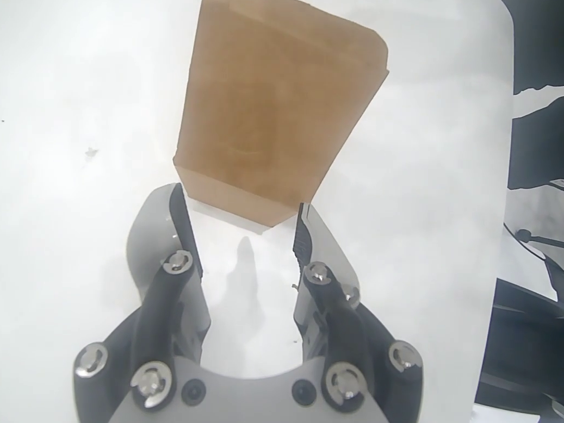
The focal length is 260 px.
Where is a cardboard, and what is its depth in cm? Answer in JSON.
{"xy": [283, 79], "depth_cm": 10.3}
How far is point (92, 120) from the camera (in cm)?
22.1
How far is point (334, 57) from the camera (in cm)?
9.9
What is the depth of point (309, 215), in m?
0.12
